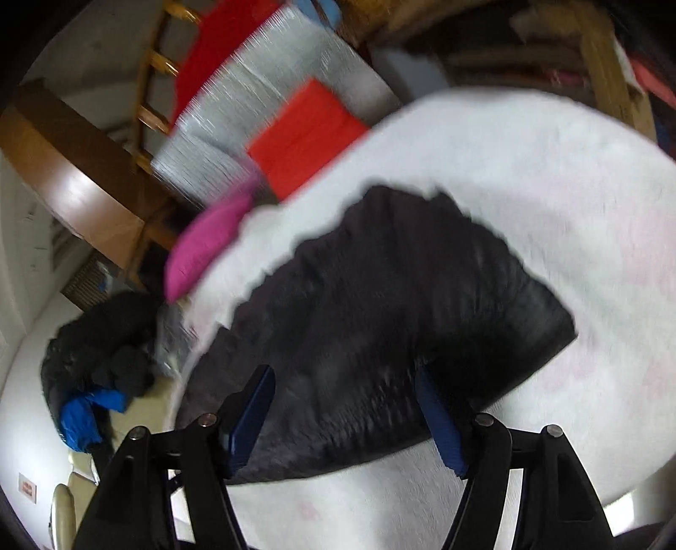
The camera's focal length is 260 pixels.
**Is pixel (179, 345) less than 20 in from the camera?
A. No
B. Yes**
A.

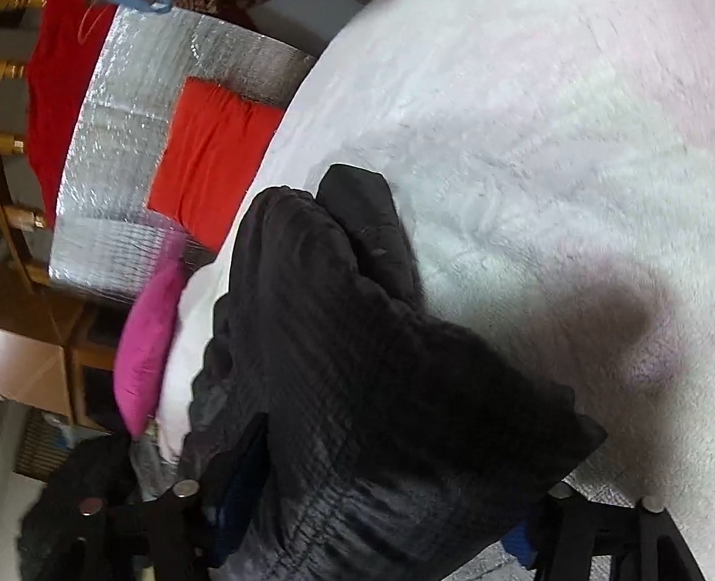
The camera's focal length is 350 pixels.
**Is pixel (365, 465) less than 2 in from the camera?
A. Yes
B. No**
B.

